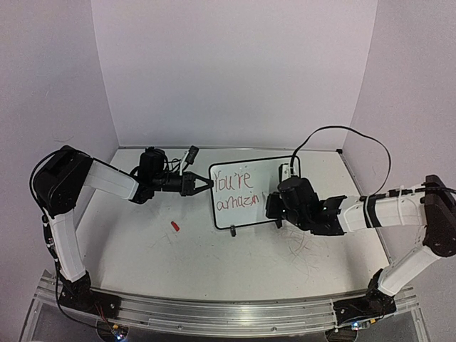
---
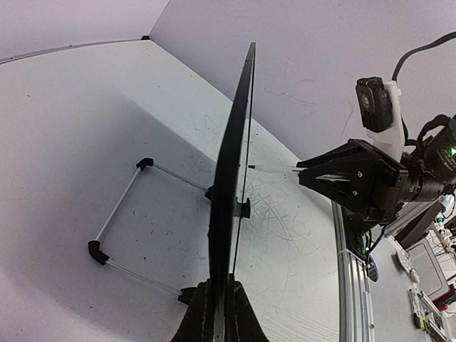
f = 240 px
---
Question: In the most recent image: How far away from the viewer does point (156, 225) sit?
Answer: about 272 mm

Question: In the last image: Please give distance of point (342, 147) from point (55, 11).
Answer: about 529 mm

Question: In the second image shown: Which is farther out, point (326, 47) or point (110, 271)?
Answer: point (326, 47)

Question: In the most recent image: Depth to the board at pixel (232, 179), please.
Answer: about 65 mm

